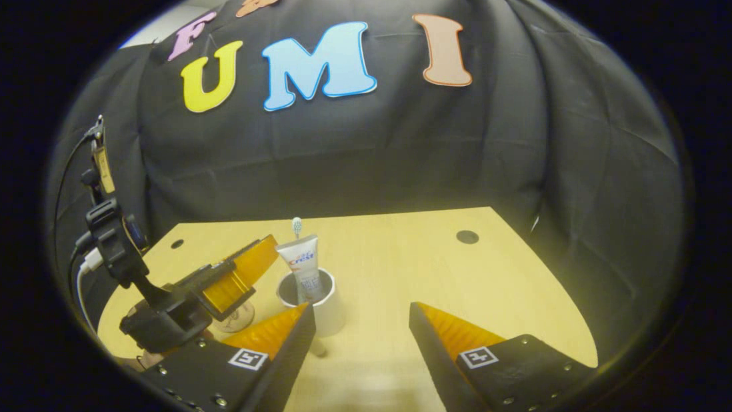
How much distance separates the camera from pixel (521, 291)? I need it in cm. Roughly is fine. Depth: 28 centimeters.
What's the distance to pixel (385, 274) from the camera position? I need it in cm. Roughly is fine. 38 centimeters.
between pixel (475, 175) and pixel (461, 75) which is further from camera Pixel (475, 175), by depth.
